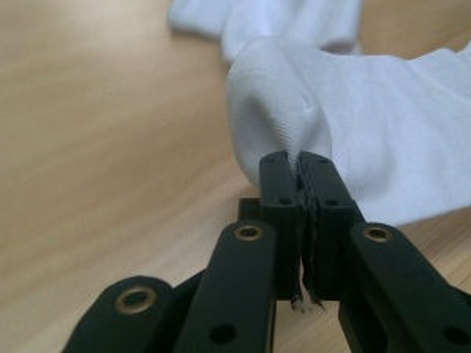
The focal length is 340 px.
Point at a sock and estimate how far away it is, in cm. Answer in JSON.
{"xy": [318, 22], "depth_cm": 23.7}
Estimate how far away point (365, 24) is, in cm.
26.1
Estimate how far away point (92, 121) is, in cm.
19.2
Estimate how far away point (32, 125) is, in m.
0.186
